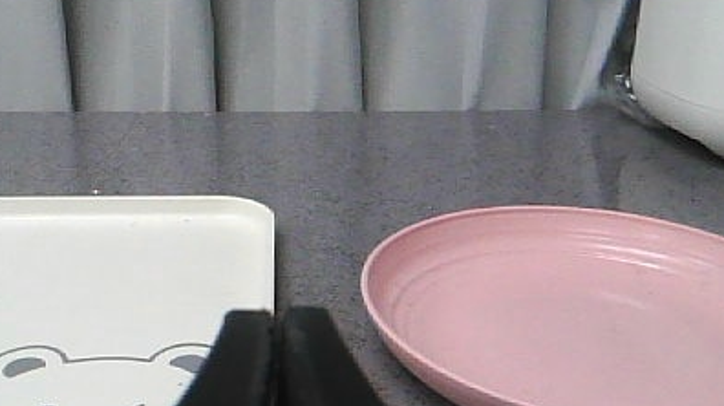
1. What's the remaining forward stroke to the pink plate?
Estimated 9.4 in.
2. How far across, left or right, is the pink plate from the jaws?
Estimate: 5.6 in to the right.
